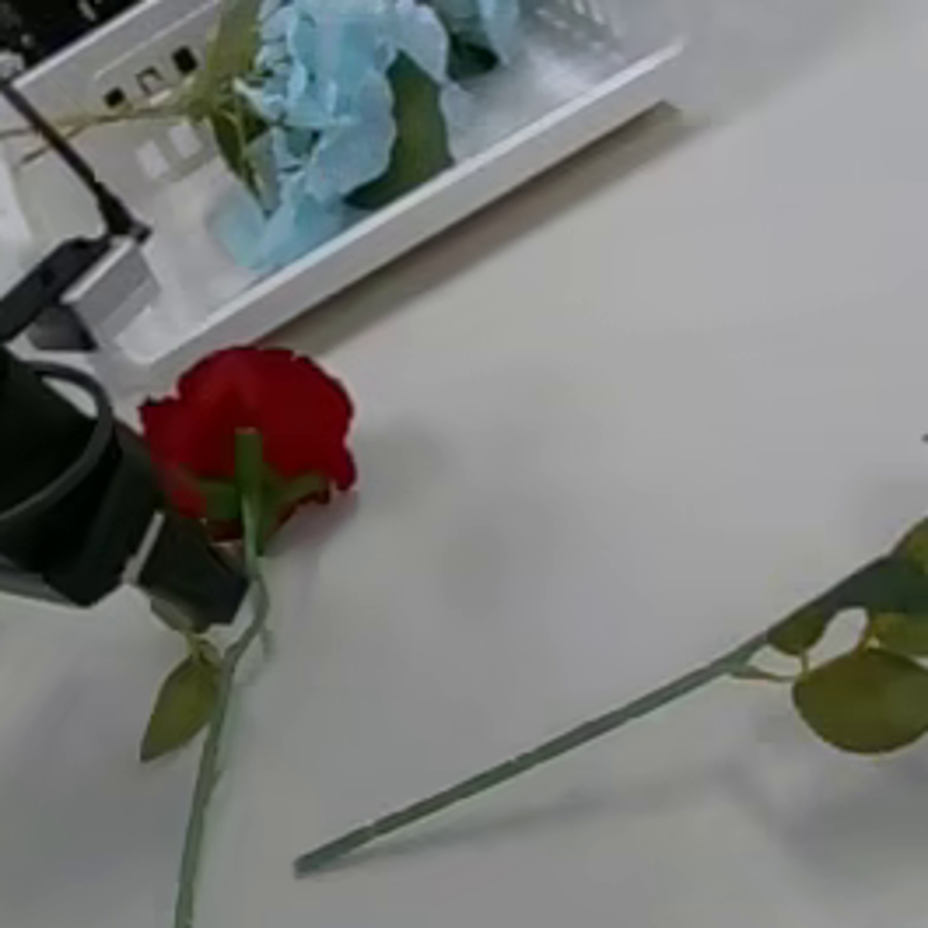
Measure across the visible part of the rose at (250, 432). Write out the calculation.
True size ≈ 7.6 cm
Edge pixels: (208, 357), (294, 509)
Size in the image = √((294 - 208)² + (509 - 357)²) = 175 px
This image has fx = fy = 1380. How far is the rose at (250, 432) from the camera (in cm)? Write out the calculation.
Distance from the camera = focal length × true size / size in the image = 1380 × 7.6 / 175 = 59.9 cm
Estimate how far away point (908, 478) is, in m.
0.492
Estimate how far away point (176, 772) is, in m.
0.553
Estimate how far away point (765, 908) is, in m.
0.407
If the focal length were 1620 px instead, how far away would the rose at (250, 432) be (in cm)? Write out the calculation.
Distance from the camera = focal length × true size / size in the image = 1620 × 7.6 / 175 = 70.4 cm
